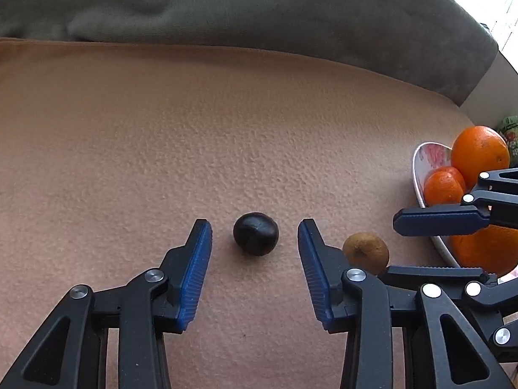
Q1. Tell me how wide the dark round fruit is. Give it in cm.
A1. 2.4 cm

Q2. What's the z-distance of the peach cloth from the camera?
[a] 6.9 cm
[b] 4.7 cm
[c] 14.8 cm
[d] 10.1 cm
A2. c

